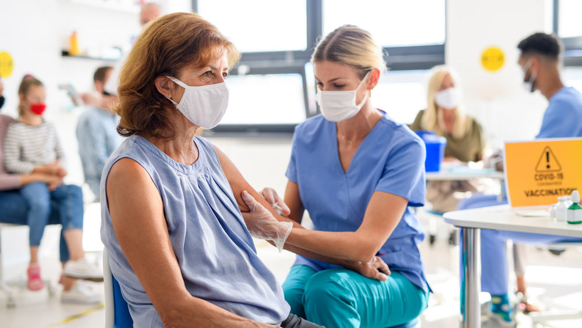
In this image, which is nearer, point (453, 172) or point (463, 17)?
point (453, 172)

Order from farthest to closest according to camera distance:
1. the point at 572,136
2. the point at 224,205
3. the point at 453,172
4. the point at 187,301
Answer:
1. the point at 453,172
2. the point at 572,136
3. the point at 224,205
4. the point at 187,301

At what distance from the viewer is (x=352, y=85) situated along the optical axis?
1655mm

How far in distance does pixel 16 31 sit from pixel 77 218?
1529 mm

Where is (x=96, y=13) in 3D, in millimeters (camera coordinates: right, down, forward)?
(-1638, -1266, 4270)

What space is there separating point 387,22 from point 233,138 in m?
1.81

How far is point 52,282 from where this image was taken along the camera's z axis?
3275 millimetres

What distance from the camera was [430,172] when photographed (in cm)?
279

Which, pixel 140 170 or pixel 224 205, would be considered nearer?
pixel 140 170

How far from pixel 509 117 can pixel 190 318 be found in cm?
366

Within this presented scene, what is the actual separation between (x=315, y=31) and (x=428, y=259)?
8.00ft

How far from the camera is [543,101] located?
12.8 ft

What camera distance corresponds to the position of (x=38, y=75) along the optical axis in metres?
3.80

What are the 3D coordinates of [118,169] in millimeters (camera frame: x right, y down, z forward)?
(-343, 11, 1010)

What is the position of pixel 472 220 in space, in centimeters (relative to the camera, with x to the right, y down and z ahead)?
(53, 17, 149)

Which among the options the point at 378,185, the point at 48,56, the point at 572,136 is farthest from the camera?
the point at 48,56

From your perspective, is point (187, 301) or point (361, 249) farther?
point (361, 249)

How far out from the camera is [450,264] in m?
3.52

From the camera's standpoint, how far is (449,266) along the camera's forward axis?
3469mm

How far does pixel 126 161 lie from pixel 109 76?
2.72 metres

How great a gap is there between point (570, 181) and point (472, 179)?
1.95m

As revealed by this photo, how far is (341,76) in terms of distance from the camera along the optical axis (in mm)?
1654

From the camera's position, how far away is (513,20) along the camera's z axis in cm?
393
